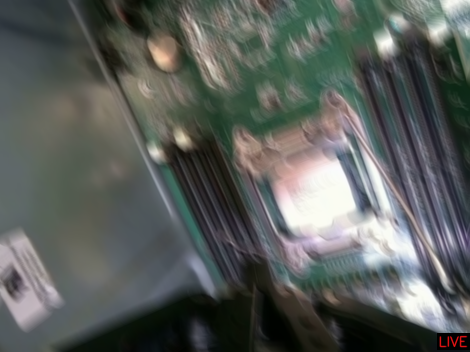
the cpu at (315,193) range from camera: 6.7 inches.
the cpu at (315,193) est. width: 1.7 inches.
